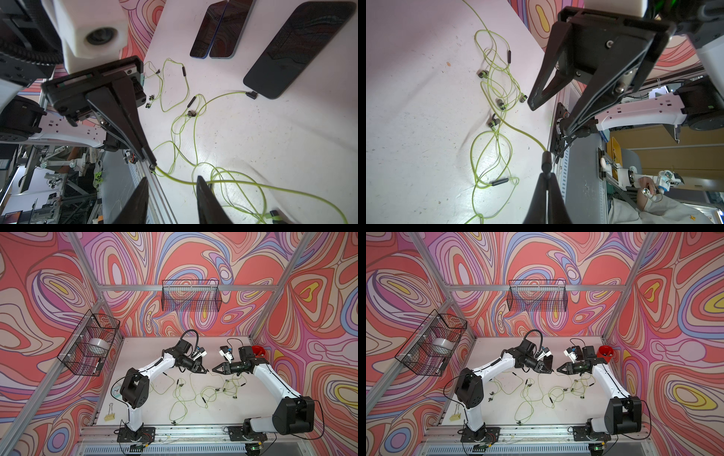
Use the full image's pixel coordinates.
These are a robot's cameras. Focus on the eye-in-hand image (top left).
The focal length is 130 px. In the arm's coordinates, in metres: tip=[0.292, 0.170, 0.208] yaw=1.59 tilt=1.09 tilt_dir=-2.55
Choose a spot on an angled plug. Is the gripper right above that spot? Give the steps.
Angled plug: pixel (251, 94)
Spot straight below the gripper: (253, 173)
Gap right in the image ≈ 0.026 m
Gap up in the image ≈ 0.135 m
Image right, in the arm's axes = (cos(yaw), sin(yaw)) = (cos(1.59), sin(1.59)) = (-0.019, 1.000)
Image up, in the arm's axes = (-sin(yaw), cos(yaw)) = (-1.000, -0.019)
Move = gap right × image right + gap up × image up = 0.026 × (-0.019, 1.000) + 0.135 × (-1.000, -0.019) = (-0.135, 0.023) m
Target = tip + move = (0.292, 0.170) + (-0.135, 0.023) = (0.157, 0.193) m
Distance to move = √((-0.135)² + 0.023²) = 0.137 m
Lined up (within 0.02 m)? 0.137 ≥ 0.02, so no
